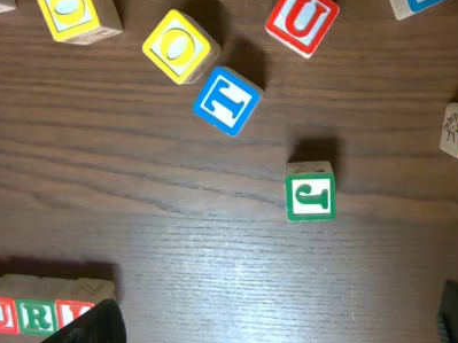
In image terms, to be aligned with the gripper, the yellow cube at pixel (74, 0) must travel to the right.
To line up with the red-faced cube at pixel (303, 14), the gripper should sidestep right.
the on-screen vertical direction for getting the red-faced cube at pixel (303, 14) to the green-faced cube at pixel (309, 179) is down
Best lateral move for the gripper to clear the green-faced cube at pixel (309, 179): left.
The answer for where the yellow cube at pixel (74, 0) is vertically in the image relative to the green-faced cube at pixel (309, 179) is up.
